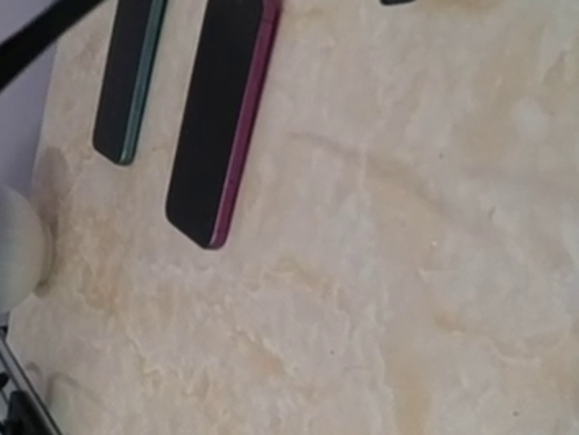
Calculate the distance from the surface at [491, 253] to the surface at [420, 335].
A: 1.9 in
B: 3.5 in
A

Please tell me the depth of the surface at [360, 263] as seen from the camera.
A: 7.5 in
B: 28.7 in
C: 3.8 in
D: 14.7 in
D

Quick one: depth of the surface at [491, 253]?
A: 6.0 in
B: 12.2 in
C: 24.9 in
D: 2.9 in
B

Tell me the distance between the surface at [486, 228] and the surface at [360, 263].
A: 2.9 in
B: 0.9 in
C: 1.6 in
A

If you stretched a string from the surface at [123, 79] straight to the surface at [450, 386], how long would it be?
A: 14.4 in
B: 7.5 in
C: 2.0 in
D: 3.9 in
A

